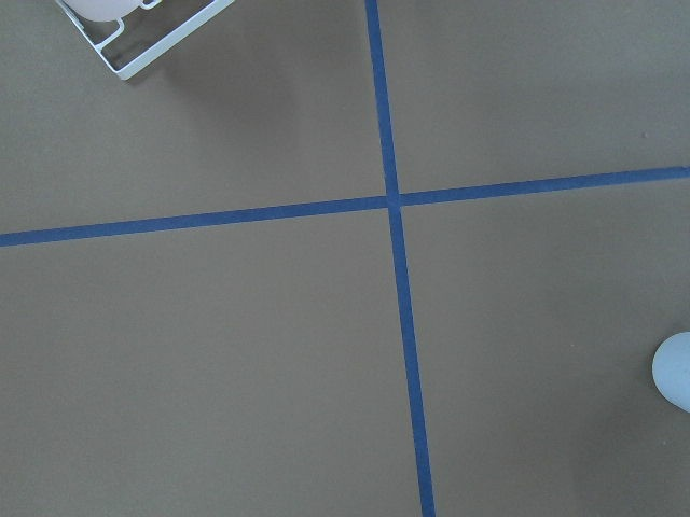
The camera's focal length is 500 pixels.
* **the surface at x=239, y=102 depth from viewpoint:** 0.399 metres.
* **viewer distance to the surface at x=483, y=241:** 0.393 metres.
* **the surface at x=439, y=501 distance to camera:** 0.381 metres.
